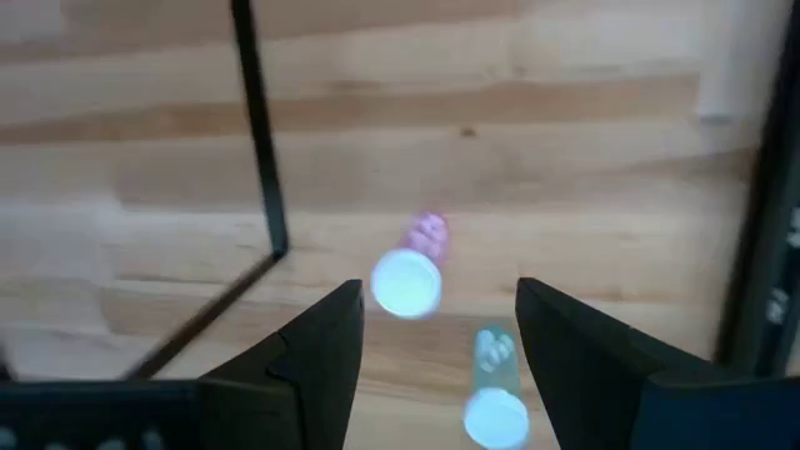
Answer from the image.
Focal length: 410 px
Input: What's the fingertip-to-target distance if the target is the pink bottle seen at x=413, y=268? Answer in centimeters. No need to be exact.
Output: 5
